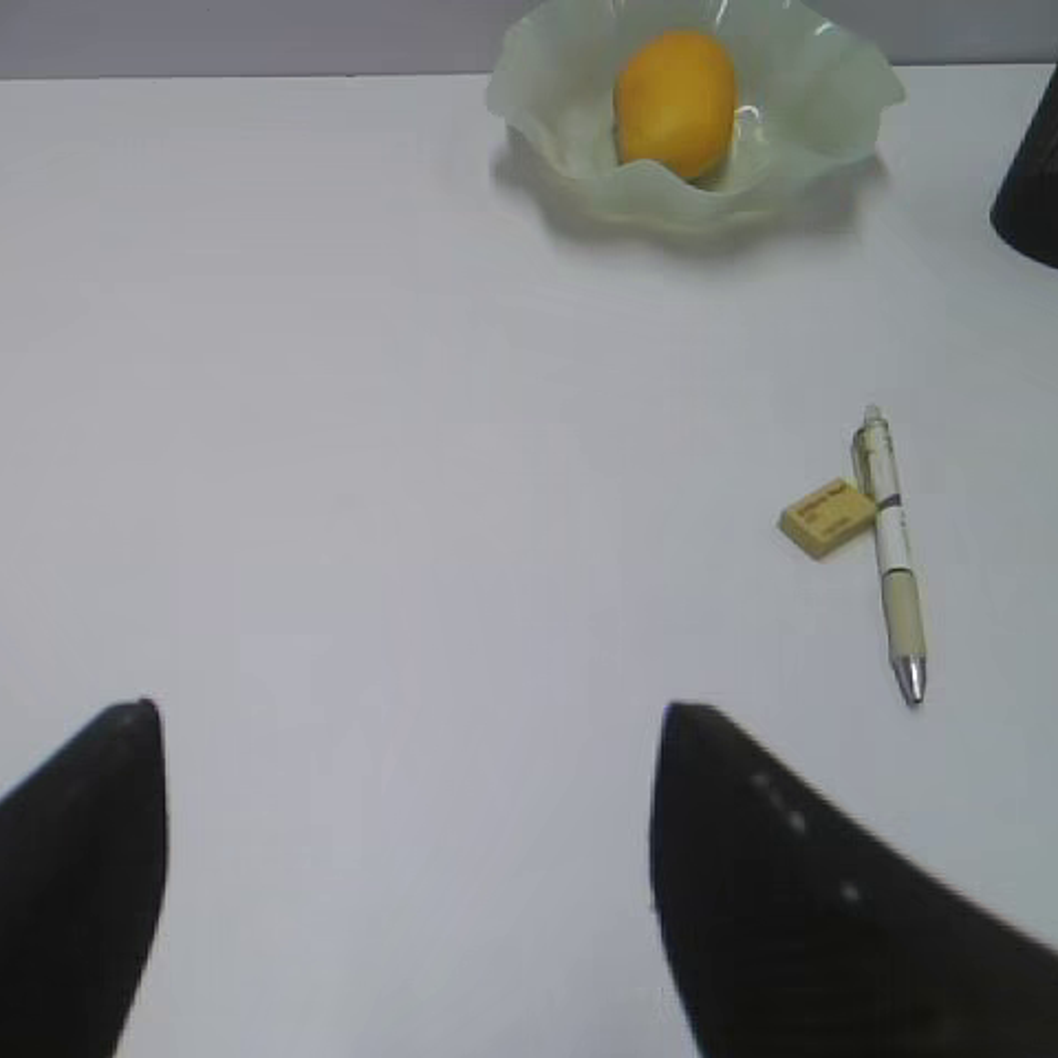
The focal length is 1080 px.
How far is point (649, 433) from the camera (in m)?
0.477
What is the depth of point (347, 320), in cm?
53.5
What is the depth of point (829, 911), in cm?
7.8
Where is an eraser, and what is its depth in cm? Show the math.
Pixel: (829, 516)
Edge pixels: (793, 539), (862, 496)
Span in the image = √((862 - 793)² + (539 - 496)²) = 81 px
Actual span ≈ 3.3 cm
Depth = focal length · actual span / span in the image = 1080 · 3.3 / 81 = 44.0 cm
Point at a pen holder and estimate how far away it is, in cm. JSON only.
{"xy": [1039, 210], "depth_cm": 53.4}
